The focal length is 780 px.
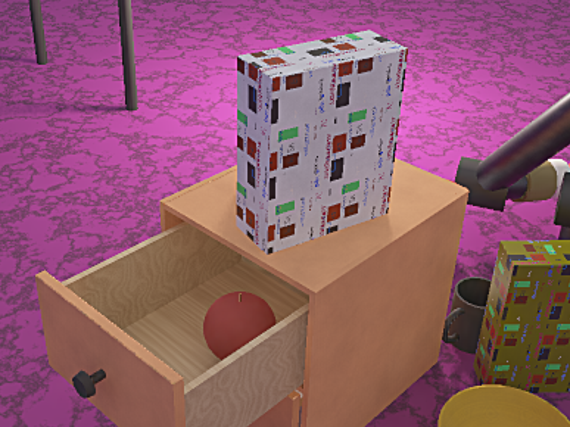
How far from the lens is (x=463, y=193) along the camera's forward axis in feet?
3.14

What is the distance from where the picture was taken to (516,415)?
1.00 metres

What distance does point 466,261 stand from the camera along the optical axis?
1.33 metres

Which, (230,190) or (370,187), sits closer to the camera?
(370,187)

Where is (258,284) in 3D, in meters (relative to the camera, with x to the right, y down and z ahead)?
(-0.035, 0.092, 1.008)

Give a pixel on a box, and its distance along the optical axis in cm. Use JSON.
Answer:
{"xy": [554, 314], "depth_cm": 99.5}

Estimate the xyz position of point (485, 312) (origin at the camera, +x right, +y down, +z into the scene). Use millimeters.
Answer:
(270, 134, 1054)

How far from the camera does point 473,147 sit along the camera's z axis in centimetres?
168.5

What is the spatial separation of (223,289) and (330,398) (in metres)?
0.20

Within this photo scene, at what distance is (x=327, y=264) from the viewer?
0.82 metres

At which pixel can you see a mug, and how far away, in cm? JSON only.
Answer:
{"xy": [466, 314], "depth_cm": 110.3}

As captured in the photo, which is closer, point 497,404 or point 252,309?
point 252,309

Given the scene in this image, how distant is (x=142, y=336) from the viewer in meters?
0.92

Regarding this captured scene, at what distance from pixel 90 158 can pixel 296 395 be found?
886mm

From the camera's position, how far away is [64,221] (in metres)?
1.38

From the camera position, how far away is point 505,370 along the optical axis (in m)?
1.04

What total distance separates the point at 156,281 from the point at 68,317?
167 mm

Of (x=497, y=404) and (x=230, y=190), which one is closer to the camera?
(x=230, y=190)

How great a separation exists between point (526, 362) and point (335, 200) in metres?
0.39
